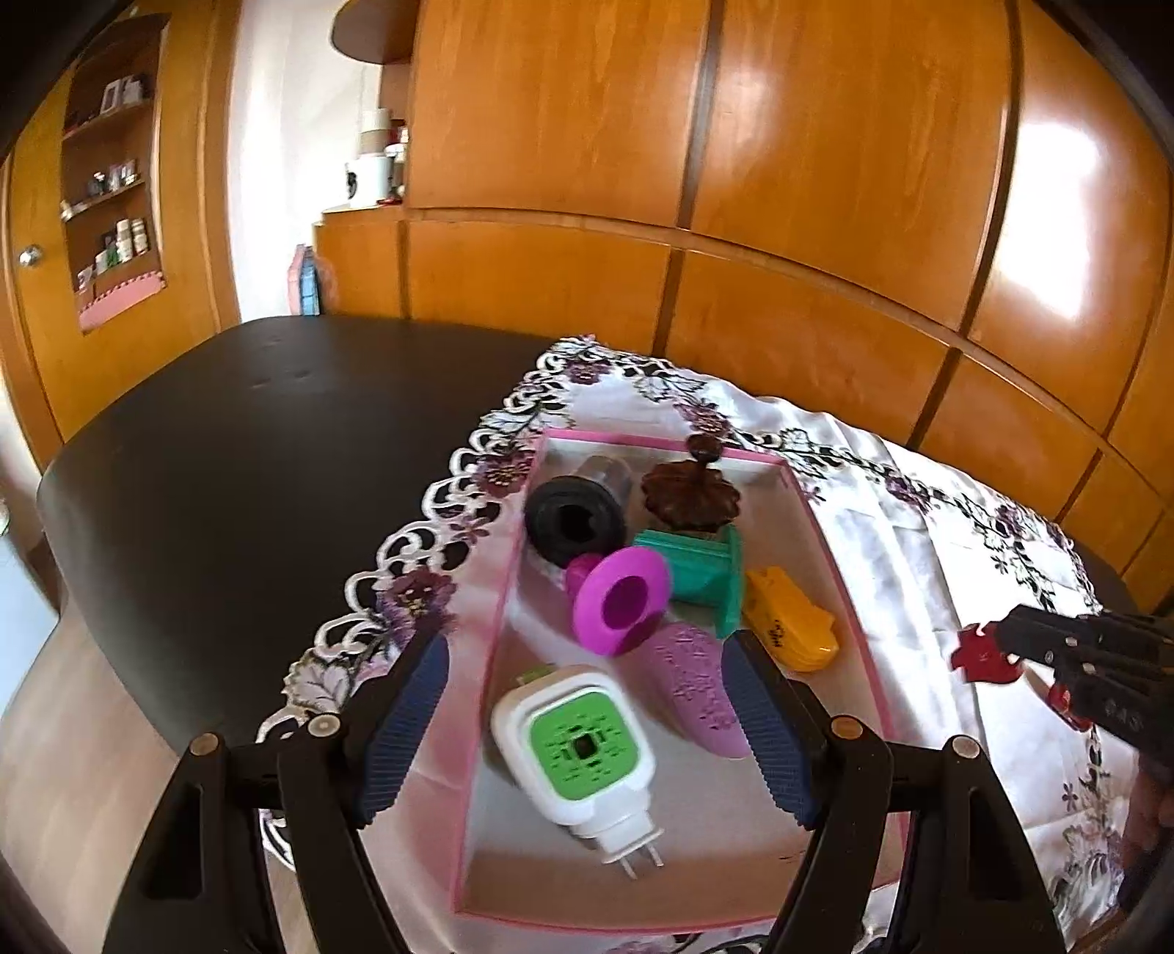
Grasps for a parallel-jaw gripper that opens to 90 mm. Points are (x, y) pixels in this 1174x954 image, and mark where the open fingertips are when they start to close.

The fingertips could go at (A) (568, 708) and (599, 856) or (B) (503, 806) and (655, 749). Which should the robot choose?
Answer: B

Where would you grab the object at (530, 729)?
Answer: [[495, 807], [654, 730]]

